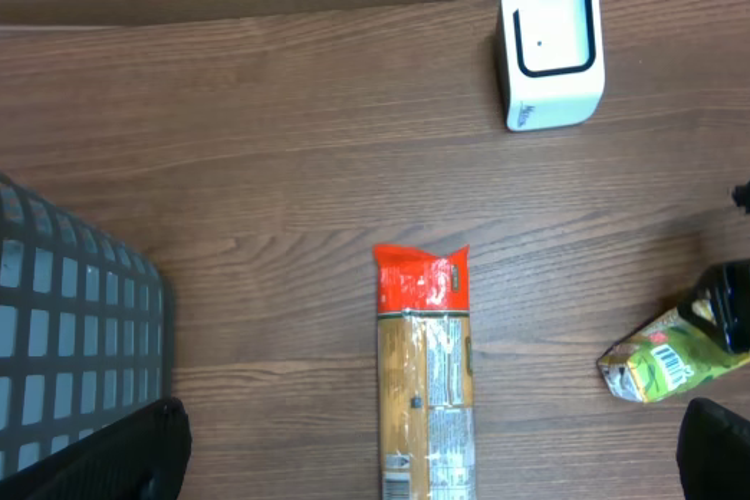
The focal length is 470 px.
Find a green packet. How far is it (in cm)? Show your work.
Position in the image: (668, 359)
Edges: (658, 319), (690, 388)
Span in the image = √((690 − 658)² + (388 − 319)²) = 76 px
Real span ≈ 6.2 cm
Distance = focal length × real span ÷ span in the image = 470 × 6.2 ÷ 76 = 38.3 cm
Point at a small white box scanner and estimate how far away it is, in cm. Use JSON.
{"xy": [549, 29], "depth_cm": 42.5}
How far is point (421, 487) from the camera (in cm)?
38.7
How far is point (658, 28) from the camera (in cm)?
51.2
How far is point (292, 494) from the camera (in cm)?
42.1
